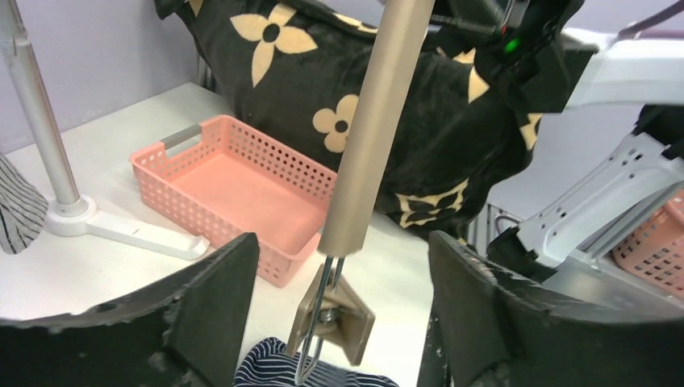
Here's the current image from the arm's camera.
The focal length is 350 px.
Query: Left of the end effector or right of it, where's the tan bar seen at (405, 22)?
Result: right
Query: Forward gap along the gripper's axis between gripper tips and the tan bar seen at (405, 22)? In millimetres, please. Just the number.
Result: 41
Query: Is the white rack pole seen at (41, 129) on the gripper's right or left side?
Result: left
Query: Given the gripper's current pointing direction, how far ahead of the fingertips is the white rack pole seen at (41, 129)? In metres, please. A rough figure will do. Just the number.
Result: 0.22
